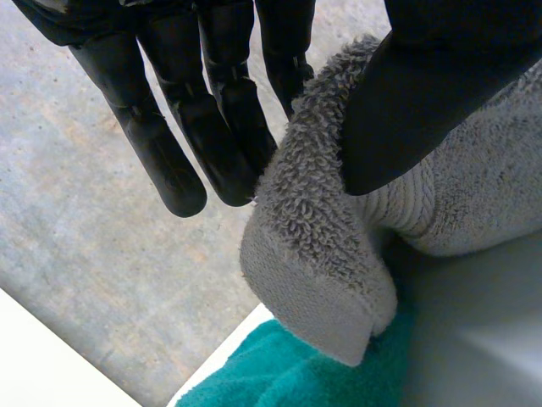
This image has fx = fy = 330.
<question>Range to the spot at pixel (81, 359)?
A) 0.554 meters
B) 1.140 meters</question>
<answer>A</answer>
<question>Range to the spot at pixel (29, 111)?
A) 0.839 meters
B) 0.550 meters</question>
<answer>B</answer>
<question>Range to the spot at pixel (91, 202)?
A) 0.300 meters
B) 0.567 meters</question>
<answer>B</answer>
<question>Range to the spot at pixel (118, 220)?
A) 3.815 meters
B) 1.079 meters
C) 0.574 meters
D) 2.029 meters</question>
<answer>C</answer>
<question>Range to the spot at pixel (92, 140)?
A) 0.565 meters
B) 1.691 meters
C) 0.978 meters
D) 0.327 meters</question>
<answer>A</answer>
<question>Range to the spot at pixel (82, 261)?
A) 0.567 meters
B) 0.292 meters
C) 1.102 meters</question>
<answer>A</answer>
